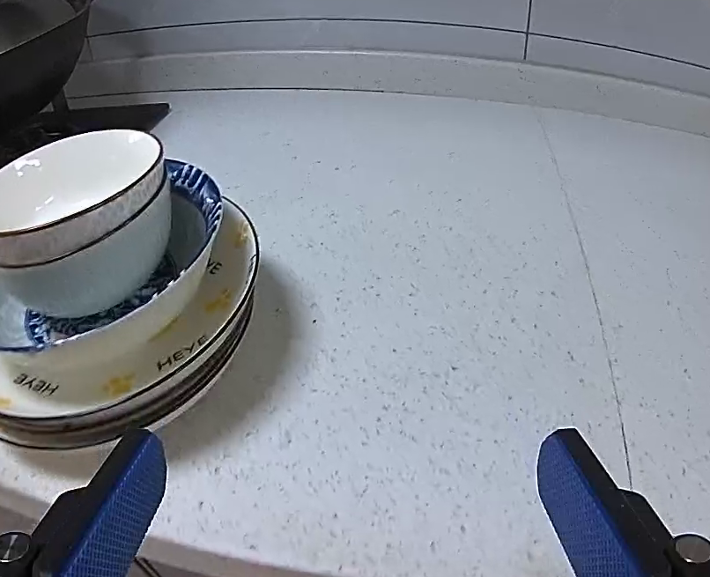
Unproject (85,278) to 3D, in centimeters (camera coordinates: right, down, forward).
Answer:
(-14.0, -0.5, 25.6)

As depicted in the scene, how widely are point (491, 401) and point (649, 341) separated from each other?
0.439 feet

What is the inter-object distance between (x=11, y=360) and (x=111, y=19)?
604 mm

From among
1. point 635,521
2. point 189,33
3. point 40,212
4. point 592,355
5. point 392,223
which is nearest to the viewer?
point 635,521

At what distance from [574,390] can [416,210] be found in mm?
214

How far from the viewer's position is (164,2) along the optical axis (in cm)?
63.0

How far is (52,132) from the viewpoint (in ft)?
1.770

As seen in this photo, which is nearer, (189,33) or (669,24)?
(669,24)

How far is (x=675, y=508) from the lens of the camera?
0.244 meters

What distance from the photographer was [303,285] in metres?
0.388

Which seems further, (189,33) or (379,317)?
(189,33)

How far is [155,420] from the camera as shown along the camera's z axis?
27.3 cm

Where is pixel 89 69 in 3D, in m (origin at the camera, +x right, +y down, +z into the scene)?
(-0.399, -0.333, 0.696)

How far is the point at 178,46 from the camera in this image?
67.4cm

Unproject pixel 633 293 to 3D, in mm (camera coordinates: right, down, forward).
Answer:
(214, 4, 376)

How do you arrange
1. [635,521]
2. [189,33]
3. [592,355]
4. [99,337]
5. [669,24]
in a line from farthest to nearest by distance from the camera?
1. [189,33]
2. [669,24]
3. [592,355]
4. [99,337]
5. [635,521]

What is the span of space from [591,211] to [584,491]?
16.54 inches

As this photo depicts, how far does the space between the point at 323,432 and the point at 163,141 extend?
42.9cm

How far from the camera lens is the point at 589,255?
0.411 metres

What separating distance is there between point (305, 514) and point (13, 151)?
1.689 feet

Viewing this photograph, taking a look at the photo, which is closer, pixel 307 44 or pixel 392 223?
pixel 392 223

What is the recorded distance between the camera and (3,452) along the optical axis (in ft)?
0.895

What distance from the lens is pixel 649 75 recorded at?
1.929 feet
